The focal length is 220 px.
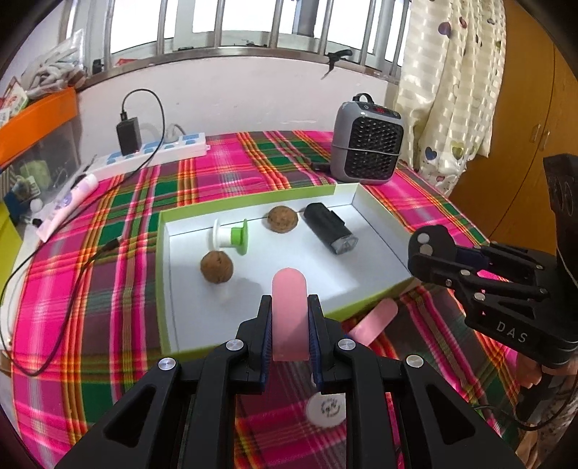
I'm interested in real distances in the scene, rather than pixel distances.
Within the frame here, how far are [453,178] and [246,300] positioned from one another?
88.5cm

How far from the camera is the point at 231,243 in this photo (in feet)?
0.652

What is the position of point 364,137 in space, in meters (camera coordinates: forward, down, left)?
(0.278, -0.153, -0.107)

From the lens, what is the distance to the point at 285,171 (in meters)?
0.341

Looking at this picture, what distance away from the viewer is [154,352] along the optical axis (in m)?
0.134

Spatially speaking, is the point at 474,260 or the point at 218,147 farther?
the point at 218,147

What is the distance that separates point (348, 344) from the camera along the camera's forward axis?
0.251ft

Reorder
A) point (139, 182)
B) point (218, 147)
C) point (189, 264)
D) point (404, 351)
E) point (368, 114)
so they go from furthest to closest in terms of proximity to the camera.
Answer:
point (218, 147), point (139, 182), point (368, 114), point (189, 264), point (404, 351)

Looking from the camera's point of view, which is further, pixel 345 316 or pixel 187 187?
pixel 187 187

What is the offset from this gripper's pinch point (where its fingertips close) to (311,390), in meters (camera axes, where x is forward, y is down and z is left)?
(0.002, 0.068, -0.017)

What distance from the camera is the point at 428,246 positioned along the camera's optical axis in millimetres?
146

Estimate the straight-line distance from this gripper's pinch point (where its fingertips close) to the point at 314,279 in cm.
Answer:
7.5

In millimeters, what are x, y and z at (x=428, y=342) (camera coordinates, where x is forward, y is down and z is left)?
(162, 91, -129)

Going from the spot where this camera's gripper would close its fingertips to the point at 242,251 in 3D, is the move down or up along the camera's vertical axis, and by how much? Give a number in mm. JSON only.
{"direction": "up", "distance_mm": 28}

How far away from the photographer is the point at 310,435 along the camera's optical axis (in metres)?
0.109

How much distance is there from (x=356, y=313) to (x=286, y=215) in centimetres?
11.5

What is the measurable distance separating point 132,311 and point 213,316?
0.256ft

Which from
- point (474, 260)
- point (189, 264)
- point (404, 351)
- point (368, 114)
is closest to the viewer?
point (474, 260)

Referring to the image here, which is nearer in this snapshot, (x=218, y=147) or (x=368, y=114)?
(x=368, y=114)

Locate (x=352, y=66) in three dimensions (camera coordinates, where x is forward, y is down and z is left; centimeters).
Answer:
(46.6, -51.2, -18.3)

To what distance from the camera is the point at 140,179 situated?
0.977 ft

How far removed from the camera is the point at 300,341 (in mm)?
96

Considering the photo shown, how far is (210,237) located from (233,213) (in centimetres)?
3.6

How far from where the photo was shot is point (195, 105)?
0.424 m

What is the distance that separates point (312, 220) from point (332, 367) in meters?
0.182

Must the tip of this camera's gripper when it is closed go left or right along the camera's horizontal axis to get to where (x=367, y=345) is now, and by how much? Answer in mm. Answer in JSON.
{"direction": "right", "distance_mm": 58}

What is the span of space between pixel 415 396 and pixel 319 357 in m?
0.037
